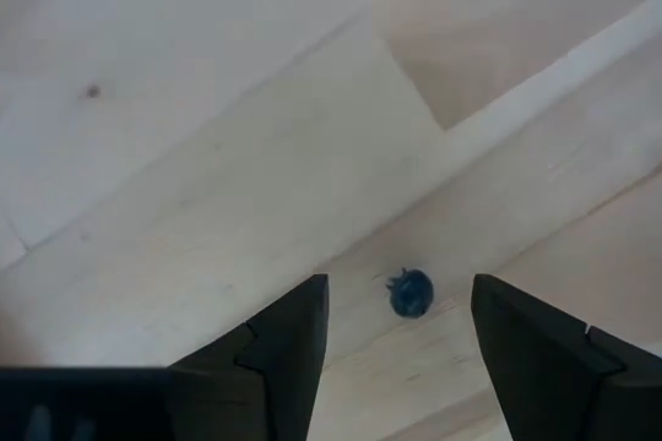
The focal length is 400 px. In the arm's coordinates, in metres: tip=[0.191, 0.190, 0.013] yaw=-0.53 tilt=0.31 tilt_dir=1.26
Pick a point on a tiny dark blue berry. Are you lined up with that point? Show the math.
Tiny dark blue berry: at (410, 287)
Where the gripper would land: (390, 278)
Gap right in the image: about 0.006 m
Gap up in the image: about -0.002 m
Image right, in the arm's axes = (cos(yaw), sin(yaw)) = (cos(-0.53), sin(-0.53)) = (0.863, -0.506)
Image up, in the arm's axes = (-sin(yaw), cos(yaw)) = (0.506, 0.863)
Move = gap right * image right + gap up * image up = 0.006 * (0.863, -0.506) + (-0.002) * (0.506, 0.863) = (0.004, -0.005) m
Goal = tip + move = (0.191, 0.190) + (0.004, -0.005) = (0.195, 0.185) m
Length of the move = sqrt(0.004^2 + (-0.005)^2) = 0.006 m
Lined up (within 0.02 m)? 0.006 < 0.02, so yes
